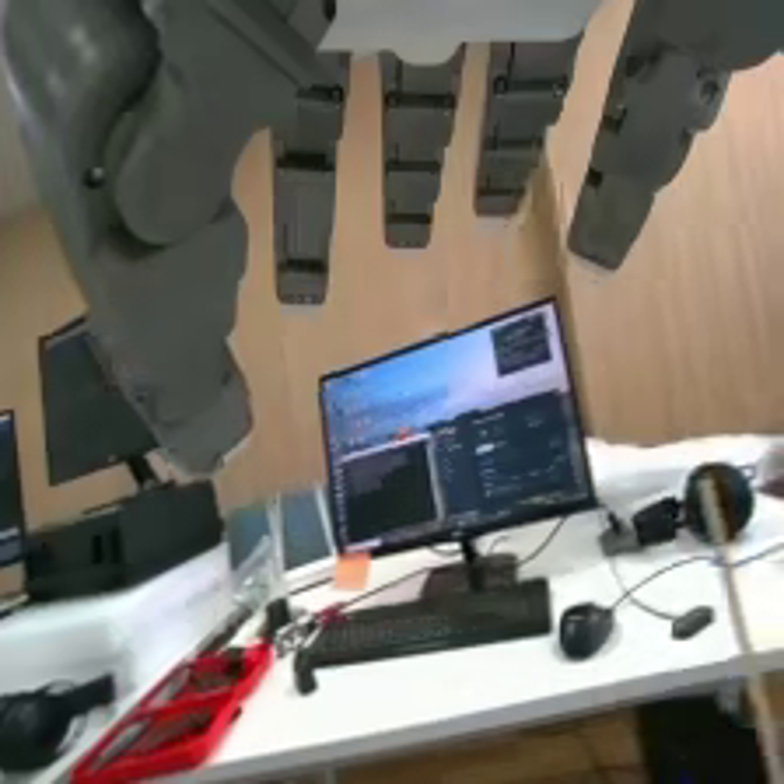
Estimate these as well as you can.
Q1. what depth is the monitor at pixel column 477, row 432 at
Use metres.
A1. 0.985 m

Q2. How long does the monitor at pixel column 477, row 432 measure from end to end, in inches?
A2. 20.7 in

